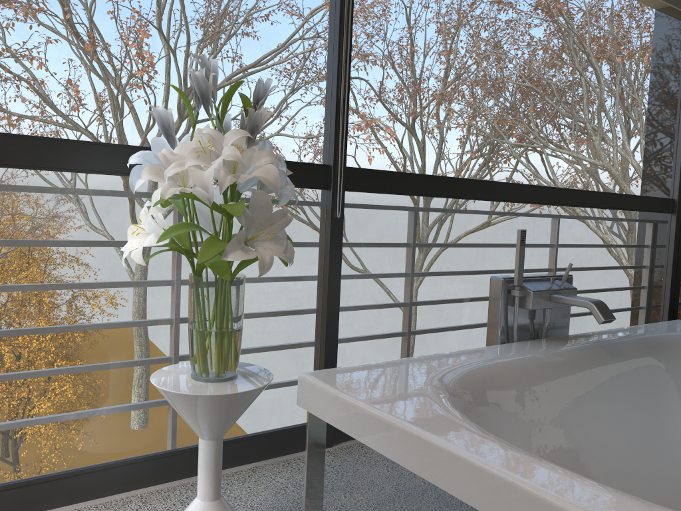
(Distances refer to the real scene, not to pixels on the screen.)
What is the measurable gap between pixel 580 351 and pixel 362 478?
85 centimetres

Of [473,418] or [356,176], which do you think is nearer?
[473,418]

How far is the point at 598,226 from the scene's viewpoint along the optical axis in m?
17.3

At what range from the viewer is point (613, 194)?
129 inches

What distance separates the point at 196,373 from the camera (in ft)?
4.80

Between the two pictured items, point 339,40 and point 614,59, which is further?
point 614,59

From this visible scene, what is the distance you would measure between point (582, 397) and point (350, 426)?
0.91 metres

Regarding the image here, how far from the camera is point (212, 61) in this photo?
54.3 inches

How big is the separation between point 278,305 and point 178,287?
1.90 metres

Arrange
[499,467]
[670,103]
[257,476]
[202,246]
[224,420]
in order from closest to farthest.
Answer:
[499,467] → [202,246] → [224,420] → [257,476] → [670,103]

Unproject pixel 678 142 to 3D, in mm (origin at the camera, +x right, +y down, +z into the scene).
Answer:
(2102, -664, 3665)

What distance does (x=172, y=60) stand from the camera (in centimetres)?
351

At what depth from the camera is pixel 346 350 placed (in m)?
3.52

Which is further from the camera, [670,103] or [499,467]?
[670,103]

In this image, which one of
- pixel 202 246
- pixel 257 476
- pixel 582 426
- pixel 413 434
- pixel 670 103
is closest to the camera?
pixel 413 434

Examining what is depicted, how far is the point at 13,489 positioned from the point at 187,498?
1.61 ft

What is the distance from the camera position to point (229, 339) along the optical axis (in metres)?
1.45

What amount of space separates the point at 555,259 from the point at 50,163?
491cm

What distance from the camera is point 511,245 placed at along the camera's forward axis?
554 cm

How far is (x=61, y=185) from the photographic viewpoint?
10.9 ft

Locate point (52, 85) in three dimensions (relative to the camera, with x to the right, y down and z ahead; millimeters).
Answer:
(-1653, -943, 3389)

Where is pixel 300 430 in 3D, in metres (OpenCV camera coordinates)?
(-0.15, 0.68, 2.22)

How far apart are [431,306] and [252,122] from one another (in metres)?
2.53
